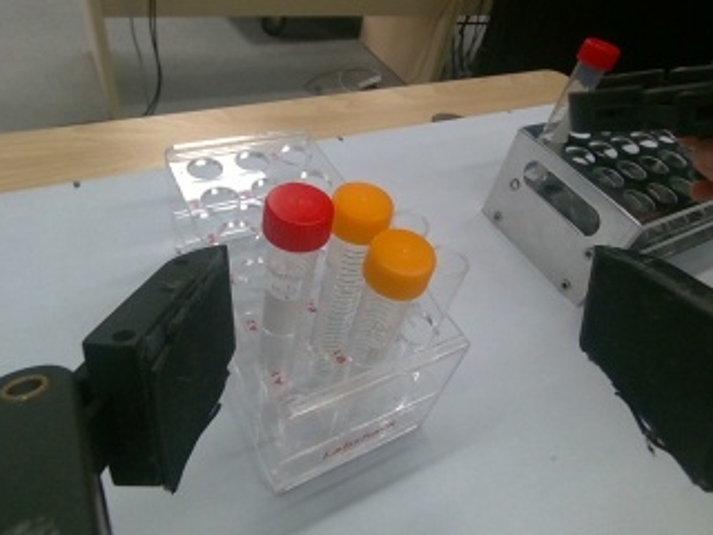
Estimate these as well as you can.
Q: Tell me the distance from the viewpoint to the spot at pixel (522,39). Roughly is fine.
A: 1378 mm
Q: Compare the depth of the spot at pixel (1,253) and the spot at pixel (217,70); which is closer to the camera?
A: The spot at pixel (1,253)
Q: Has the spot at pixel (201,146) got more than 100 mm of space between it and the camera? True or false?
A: True
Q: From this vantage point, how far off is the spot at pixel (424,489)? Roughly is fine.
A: 218 mm
